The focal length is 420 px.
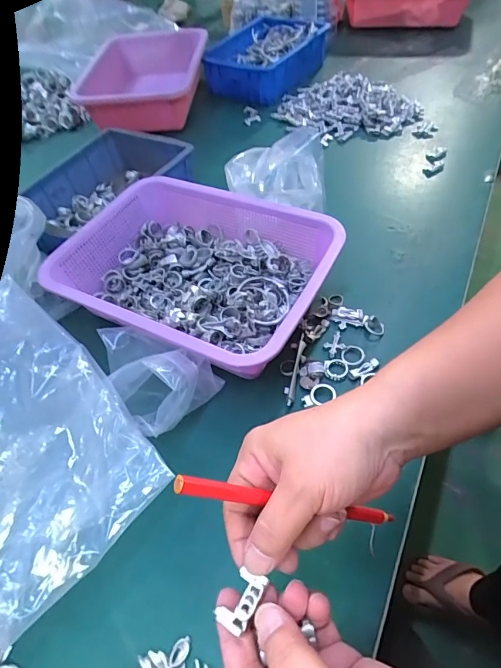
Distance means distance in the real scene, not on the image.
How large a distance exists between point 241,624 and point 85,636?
190 millimetres

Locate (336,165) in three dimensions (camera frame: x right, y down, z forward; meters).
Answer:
(0.130, -0.256, 0.637)

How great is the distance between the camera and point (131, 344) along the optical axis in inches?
17.07

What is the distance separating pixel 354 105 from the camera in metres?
0.73

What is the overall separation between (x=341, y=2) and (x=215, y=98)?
14.04 inches

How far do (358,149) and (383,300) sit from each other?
12.91 inches

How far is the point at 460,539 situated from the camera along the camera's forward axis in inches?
41.19

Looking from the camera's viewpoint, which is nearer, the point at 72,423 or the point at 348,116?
the point at 72,423

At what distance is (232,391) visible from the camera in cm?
43.9

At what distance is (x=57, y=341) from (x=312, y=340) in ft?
0.88

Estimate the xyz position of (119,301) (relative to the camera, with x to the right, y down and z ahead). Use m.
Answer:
(-0.156, -0.039, 0.504)

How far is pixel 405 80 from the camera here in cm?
82.5

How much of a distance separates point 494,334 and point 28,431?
387mm

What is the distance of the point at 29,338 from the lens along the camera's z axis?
42.9 cm

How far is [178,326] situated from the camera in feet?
1.51

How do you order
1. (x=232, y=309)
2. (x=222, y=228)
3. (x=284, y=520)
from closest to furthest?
(x=284, y=520)
(x=232, y=309)
(x=222, y=228)

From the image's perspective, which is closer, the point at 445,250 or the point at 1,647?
the point at 1,647

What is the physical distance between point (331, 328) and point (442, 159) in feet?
1.23

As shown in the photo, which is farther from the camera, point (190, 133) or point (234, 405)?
point (190, 133)

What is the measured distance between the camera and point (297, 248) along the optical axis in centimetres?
50.6

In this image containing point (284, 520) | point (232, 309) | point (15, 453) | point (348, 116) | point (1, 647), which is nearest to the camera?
point (284, 520)

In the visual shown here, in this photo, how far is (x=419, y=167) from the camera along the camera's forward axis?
2.125ft

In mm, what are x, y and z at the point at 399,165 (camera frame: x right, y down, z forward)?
(232, -263, 655)
